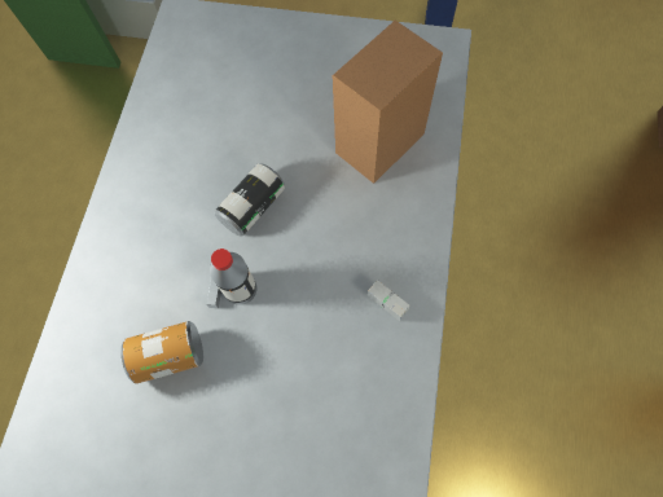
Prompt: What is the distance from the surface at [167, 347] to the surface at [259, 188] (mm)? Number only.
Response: 305

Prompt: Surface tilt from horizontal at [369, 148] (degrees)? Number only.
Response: 90

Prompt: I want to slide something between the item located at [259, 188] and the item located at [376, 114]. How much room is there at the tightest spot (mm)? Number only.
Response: 122

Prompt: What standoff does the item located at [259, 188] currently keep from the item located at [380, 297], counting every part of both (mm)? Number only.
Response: 232

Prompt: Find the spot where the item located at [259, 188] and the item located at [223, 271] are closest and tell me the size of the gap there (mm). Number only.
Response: 61

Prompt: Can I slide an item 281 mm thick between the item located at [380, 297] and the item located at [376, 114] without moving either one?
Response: no

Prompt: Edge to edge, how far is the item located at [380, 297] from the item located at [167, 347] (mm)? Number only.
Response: 288

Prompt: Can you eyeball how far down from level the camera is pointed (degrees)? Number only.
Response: 69

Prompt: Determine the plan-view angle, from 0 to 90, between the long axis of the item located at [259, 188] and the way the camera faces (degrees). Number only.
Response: 42

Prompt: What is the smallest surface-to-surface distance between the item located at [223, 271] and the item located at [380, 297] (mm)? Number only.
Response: 190

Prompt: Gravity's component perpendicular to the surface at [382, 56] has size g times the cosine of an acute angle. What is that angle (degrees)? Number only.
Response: 0

